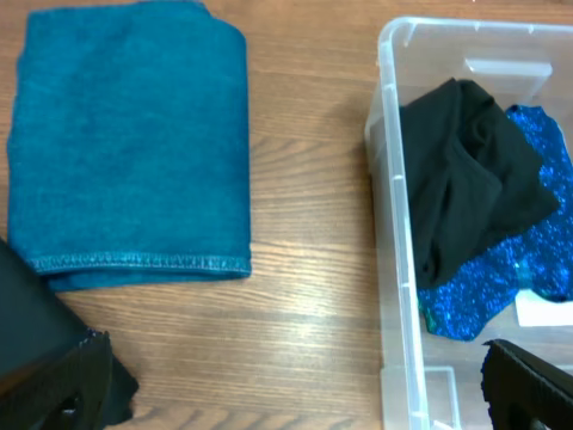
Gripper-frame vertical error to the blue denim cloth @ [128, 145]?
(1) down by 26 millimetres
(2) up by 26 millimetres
1
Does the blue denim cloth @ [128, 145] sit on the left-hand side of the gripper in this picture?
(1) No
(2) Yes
2
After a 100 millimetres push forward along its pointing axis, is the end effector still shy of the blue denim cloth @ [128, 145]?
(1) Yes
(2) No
1
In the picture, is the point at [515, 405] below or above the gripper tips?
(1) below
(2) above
1
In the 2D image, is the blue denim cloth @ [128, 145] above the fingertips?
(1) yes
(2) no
1
